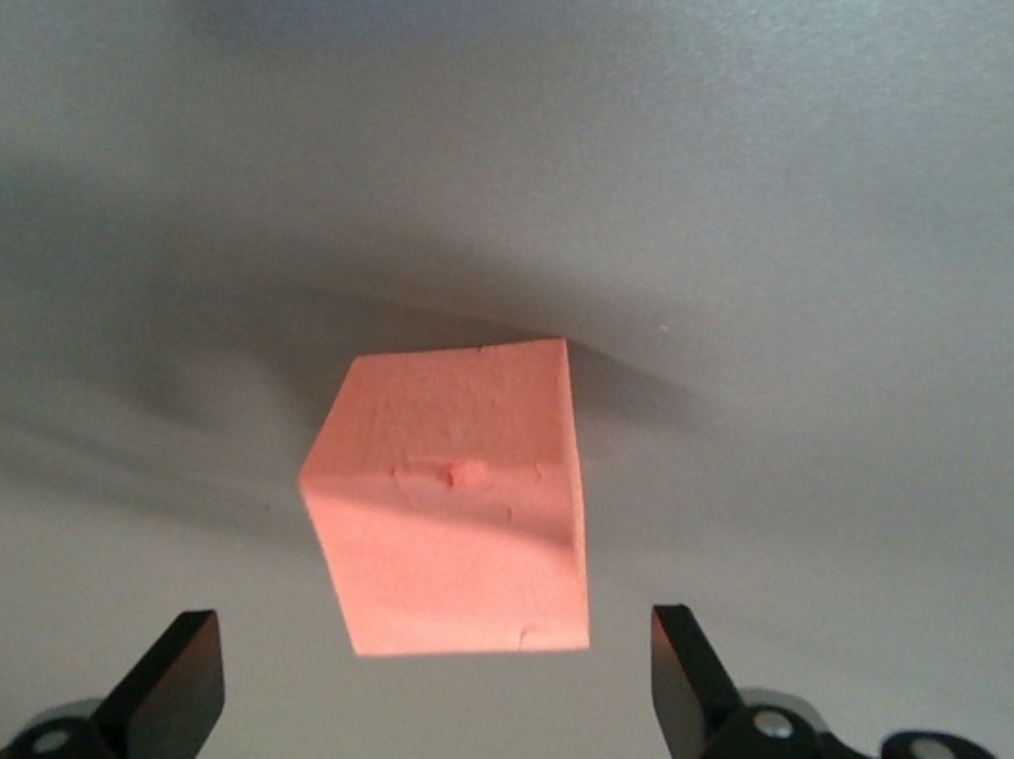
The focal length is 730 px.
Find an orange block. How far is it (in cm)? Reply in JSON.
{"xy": [454, 493], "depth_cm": 16.5}
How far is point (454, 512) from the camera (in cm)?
16.7
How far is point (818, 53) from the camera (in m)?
0.169
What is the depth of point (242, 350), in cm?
22.2
